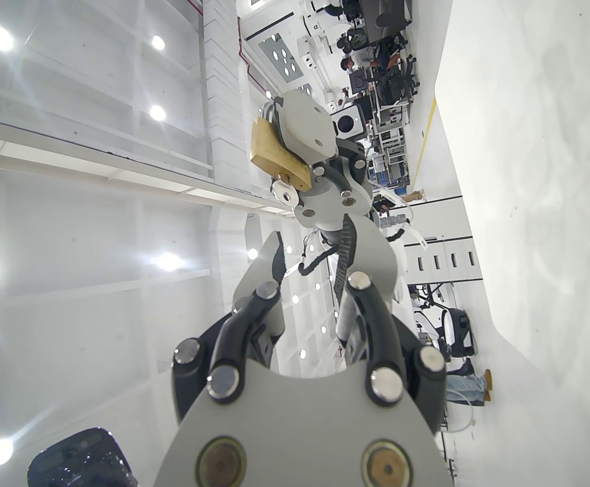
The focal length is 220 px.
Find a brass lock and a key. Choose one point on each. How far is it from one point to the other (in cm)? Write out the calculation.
Brass lock: at (277, 152), depth: about 18.7 cm
Key: at (286, 196), depth: about 20.7 cm
Gap across the image: about 3.5 cm
Depth gap = 20.7 - 18.7 = 2.0 cm
Distance = sqrt(gap across the image^2 + depth gap^2) = sqrt(3.5^2 + 2.0^2) = 4.0 cm
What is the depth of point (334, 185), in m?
0.233
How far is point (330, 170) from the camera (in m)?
0.227
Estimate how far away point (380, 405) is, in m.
0.062
